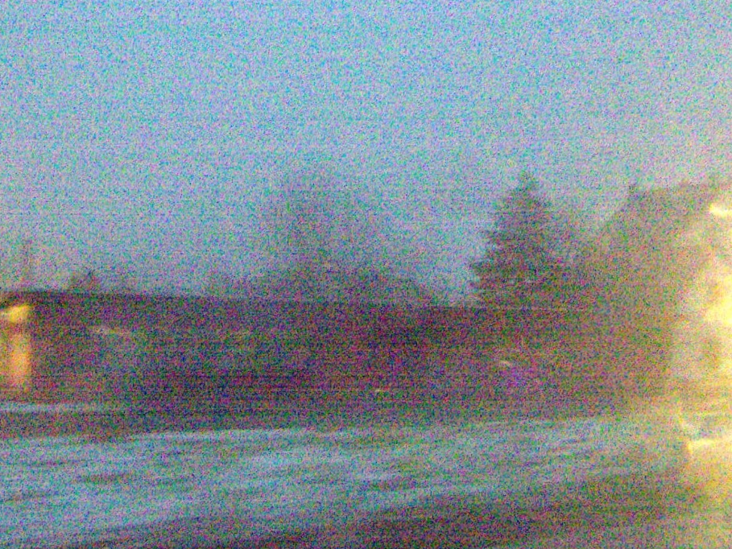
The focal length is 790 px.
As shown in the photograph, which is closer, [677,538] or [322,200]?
[677,538]

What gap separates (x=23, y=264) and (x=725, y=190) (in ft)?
157

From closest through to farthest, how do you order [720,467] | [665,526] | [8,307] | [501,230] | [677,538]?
[677,538] → [665,526] → [720,467] → [8,307] → [501,230]

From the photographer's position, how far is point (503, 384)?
135 ft

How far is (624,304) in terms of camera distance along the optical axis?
1974 inches

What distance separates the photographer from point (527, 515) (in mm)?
7564

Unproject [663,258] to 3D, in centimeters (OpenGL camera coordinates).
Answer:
(1714, 70, -5062)

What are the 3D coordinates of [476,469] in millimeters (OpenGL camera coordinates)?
(1366, -2367, -10167)

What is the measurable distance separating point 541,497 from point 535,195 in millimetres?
66968

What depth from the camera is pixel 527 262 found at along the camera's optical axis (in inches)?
2737

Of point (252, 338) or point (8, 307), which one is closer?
point (8, 307)

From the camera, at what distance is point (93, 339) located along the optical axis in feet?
100

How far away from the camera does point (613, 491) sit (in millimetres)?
8585

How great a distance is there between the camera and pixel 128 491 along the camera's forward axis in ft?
26.5

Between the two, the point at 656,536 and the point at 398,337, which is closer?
the point at 656,536

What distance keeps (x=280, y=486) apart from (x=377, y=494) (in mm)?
1002

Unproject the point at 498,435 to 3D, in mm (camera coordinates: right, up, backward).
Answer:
(2673, -3186, -16710)

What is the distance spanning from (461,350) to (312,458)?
1142 inches

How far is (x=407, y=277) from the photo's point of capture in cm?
6266

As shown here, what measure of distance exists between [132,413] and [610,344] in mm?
30336

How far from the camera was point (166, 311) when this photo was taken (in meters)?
32.0

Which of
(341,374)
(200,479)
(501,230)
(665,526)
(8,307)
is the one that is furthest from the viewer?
(501,230)

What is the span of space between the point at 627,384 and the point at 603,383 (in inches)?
58.7
